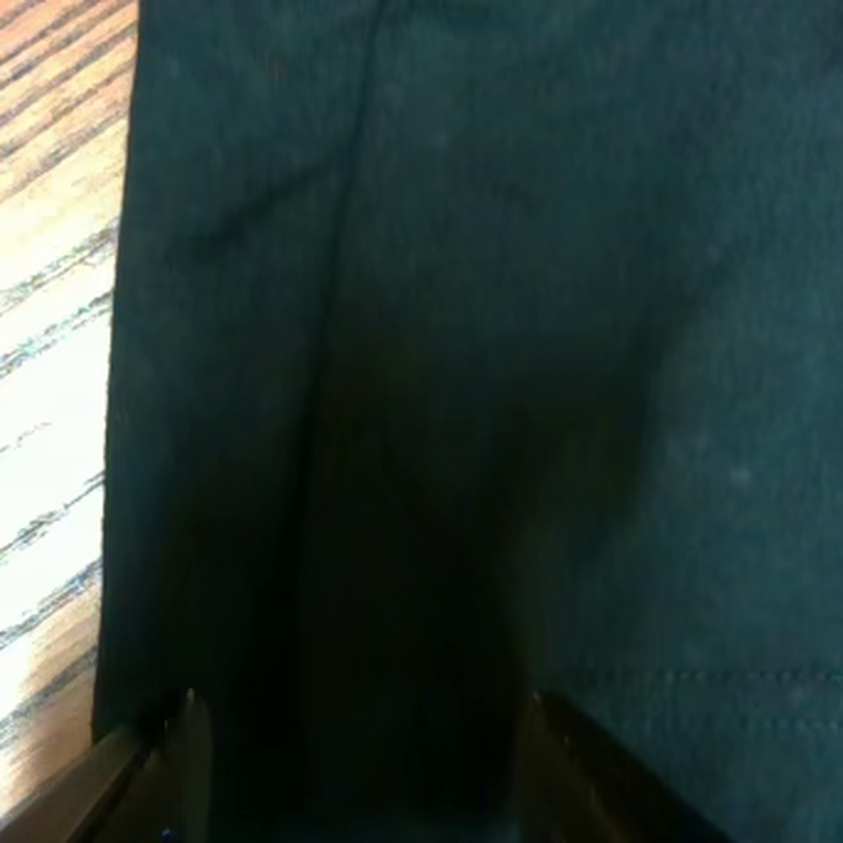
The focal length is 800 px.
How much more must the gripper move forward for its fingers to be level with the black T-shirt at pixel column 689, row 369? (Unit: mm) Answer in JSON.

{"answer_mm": 21}

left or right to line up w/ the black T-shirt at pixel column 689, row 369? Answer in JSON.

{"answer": "right"}

